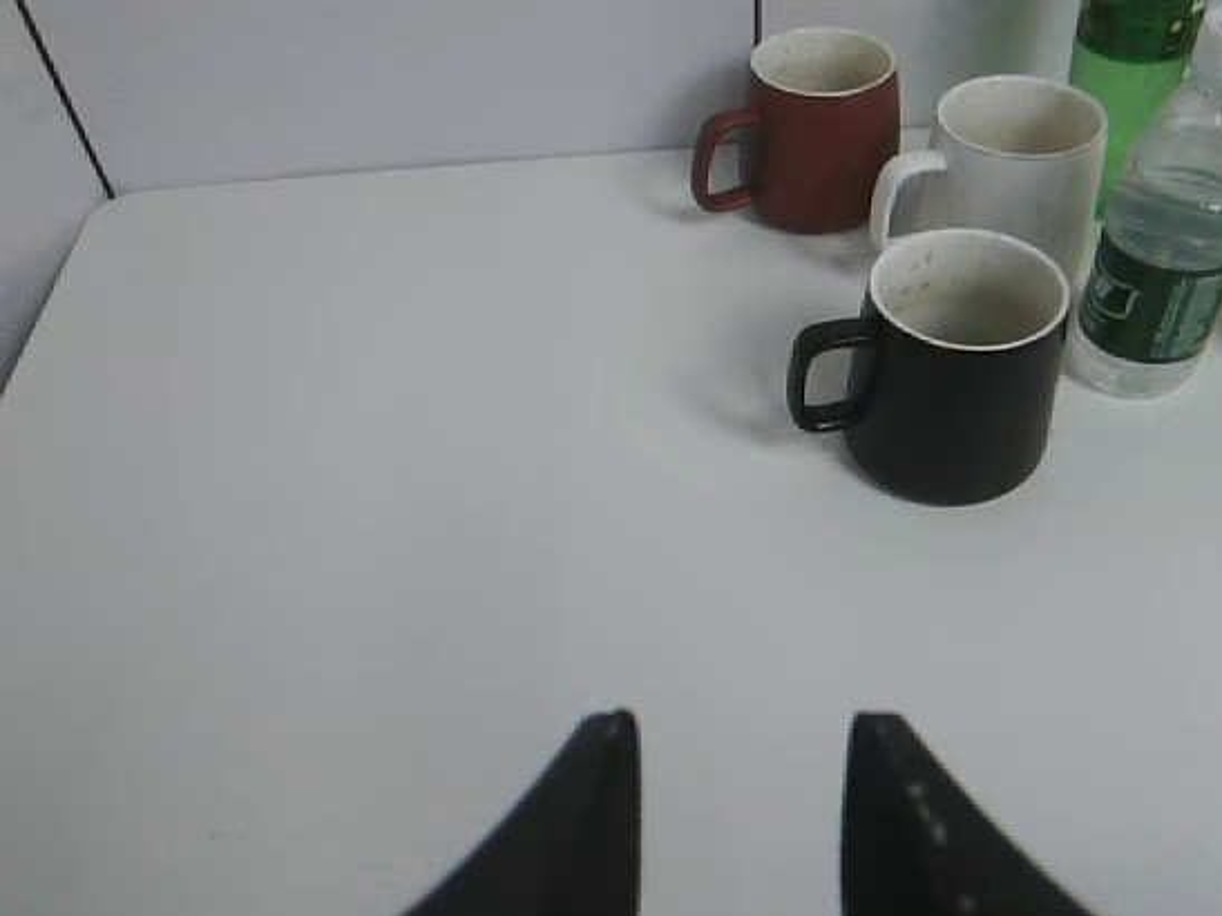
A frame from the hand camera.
The cup @ <941, 414> — depth? [mm] A rough figure will do.
Approximately 445 millimeters

In this picture, how far from the camera is the bottle @ <1185, 206>? [mm] A rough figure will do.
Approximately 453 millimeters

How wide does the hand have to open to take the cup @ <941, 414>? [mm] A rough figure will do.
Approximately 107 millimeters

